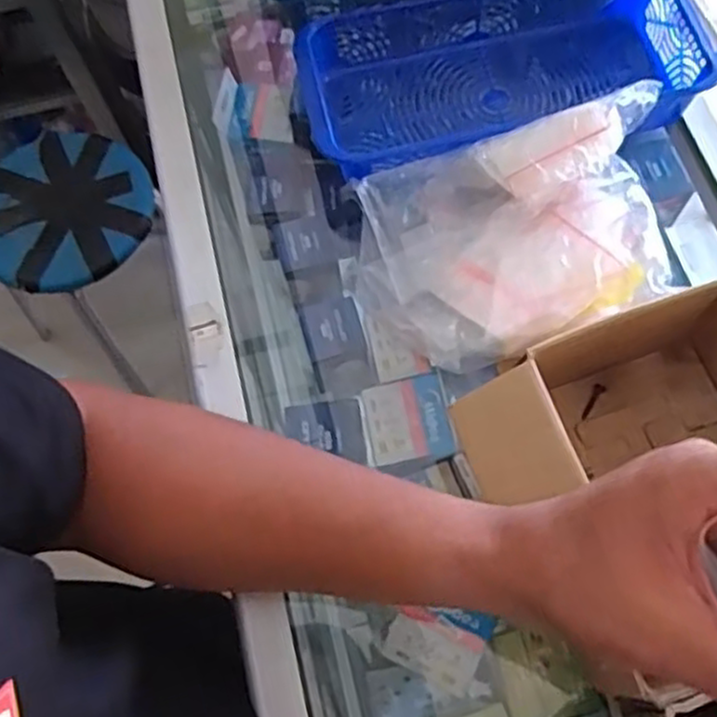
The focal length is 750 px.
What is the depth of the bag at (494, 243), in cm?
45.3
